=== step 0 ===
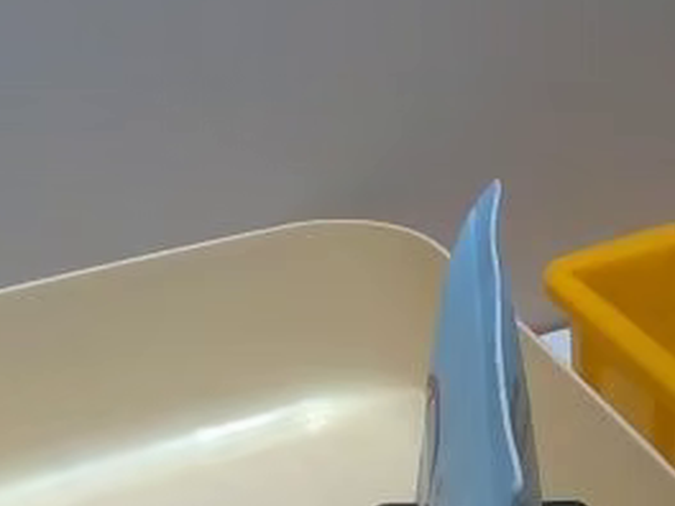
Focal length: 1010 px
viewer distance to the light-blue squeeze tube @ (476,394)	15.0 cm
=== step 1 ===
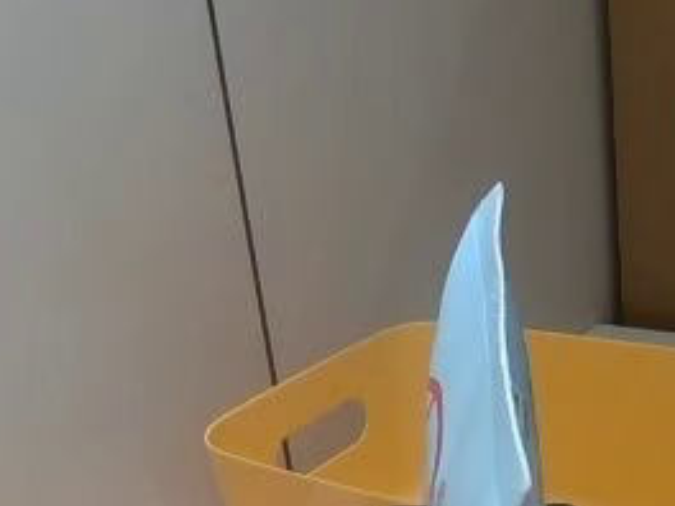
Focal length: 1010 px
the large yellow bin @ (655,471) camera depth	56.3 cm
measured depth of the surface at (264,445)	55.5 cm
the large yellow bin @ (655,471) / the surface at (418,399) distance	16.1 cm
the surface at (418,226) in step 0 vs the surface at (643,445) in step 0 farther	the surface at (418,226) in step 0
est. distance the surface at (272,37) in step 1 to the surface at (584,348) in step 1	25.3 cm
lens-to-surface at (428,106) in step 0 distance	39.9 cm
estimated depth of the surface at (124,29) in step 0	35.6 cm
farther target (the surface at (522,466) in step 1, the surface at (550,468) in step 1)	the surface at (550,468) in step 1
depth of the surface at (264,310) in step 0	39.9 cm
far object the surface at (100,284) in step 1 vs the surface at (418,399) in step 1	the surface at (418,399) in step 1
